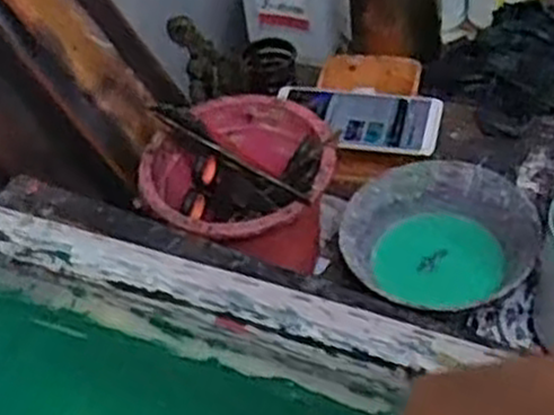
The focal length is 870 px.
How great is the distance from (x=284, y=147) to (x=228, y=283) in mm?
264

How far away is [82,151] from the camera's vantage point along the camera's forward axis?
0.74 m

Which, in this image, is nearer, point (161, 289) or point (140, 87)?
point (161, 289)

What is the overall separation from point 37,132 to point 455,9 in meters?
0.50

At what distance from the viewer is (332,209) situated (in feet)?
2.62

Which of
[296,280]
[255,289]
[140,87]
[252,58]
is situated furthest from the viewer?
[252,58]

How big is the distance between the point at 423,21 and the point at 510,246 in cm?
28.6

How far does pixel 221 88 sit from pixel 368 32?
0.21 m

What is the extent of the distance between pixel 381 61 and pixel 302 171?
242 millimetres

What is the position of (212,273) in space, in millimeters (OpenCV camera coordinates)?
(-37, 38, 505)

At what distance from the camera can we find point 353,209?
2.435 ft

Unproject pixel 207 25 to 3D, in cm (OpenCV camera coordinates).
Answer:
(-7.6, -19.8, 94.5)

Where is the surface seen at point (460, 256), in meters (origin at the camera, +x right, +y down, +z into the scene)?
(0.157, 0.042, 0.735)

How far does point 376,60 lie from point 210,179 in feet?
0.89

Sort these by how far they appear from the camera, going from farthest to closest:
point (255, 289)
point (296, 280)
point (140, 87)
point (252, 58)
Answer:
point (252, 58), point (140, 87), point (296, 280), point (255, 289)

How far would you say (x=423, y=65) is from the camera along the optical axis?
2.861ft

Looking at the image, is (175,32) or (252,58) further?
(252,58)

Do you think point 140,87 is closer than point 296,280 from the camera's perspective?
No

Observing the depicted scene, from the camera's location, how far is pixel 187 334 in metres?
0.52

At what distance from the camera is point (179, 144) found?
726 mm

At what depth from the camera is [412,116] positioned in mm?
779

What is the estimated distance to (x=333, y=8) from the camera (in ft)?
2.94

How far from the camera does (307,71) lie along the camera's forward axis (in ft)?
3.06
